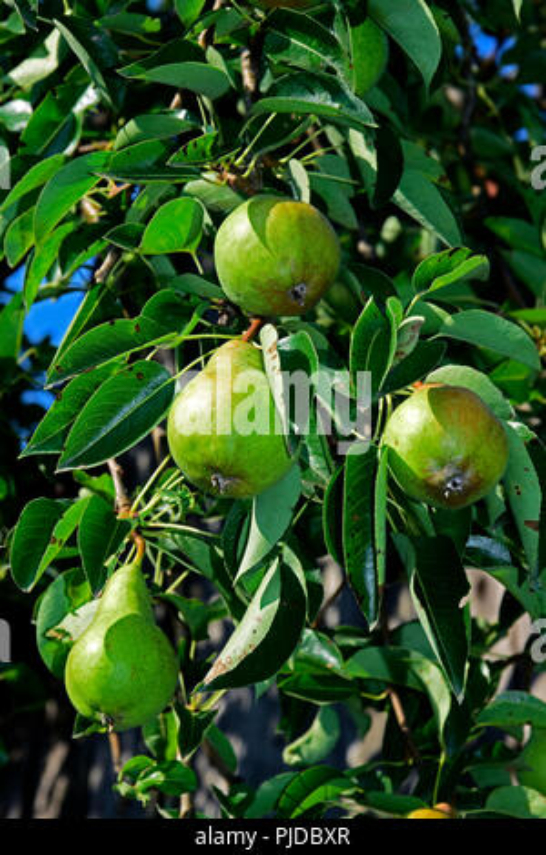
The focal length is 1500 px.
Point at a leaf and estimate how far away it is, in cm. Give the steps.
Pixel: (361, 530)
Edge pixels: (357, 453), (370, 628)
Apparent size = sqrt((370 - 357)^2 + (628 - 453)^2) = 175 px
Actual size ≈ 8.9 cm
Depth = focal length * actual size / apparent size = 1500 * 8.9 / 175 = 76.3 cm
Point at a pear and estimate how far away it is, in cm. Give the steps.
Pixel: (122, 657)
Edge pixels: (117, 730), (130, 564)
Apparent size = sqrt((130 - 117)^2 + (730 - 564)^2) = 167 px
Actual size ≈ 9.5 cm
Depth = focal length * actual size / apparent size = 1500 * 9.5 / 167 = 85.3 cm
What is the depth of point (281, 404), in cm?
74.6
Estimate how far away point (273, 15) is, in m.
0.845
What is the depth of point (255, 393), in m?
0.767
